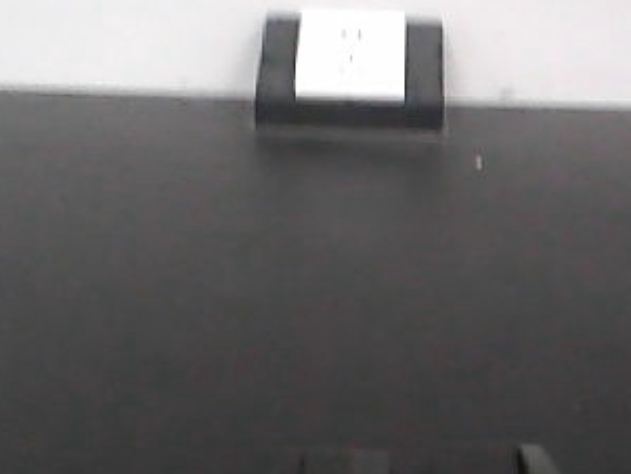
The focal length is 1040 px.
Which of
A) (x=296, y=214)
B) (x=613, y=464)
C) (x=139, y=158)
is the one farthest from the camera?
(x=139, y=158)

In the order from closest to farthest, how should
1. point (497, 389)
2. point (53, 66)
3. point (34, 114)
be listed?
point (497, 389), point (34, 114), point (53, 66)

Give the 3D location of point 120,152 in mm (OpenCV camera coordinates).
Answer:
(-139, -61, 756)

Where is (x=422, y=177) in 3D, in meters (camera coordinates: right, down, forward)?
(0.073, -0.041, 0.709)

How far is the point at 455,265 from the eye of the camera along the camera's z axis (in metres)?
0.580

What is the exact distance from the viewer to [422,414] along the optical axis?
1.452 feet

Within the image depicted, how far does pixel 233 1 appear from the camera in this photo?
2.812 feet

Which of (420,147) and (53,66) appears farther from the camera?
(53,66)

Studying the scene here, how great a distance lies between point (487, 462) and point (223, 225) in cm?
53.2

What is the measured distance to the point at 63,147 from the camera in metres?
0.760

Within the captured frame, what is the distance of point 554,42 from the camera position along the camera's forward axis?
846 mm

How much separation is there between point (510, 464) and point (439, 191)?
581 mm

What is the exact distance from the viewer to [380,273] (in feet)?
1.869

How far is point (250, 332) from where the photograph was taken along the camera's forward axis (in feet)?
1.673

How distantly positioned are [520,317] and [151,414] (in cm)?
19.3

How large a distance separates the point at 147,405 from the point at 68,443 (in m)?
0.038

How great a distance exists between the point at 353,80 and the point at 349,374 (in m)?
0.373

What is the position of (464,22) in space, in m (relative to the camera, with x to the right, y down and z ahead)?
(0.122, -0.177, 0.846)

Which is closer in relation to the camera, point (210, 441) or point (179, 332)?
point (210, 441)

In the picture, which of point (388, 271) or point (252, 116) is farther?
point (252, 116)

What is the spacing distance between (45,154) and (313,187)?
198 mm

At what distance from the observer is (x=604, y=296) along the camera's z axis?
54.1cm

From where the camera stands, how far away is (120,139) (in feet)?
2.557
